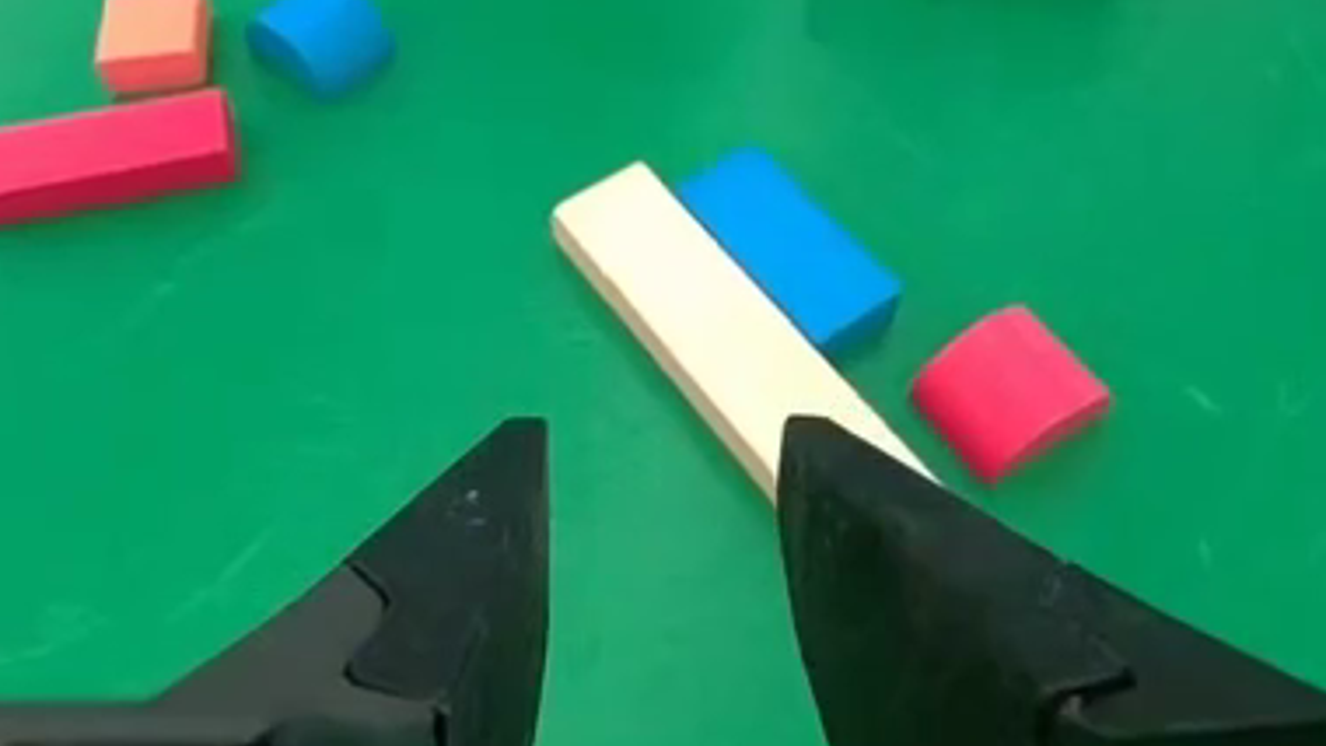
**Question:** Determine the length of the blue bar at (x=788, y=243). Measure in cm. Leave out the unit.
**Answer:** 6.1

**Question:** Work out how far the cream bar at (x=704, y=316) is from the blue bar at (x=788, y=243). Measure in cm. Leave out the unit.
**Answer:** 3.3

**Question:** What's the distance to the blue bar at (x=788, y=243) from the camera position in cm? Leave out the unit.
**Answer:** 29.1

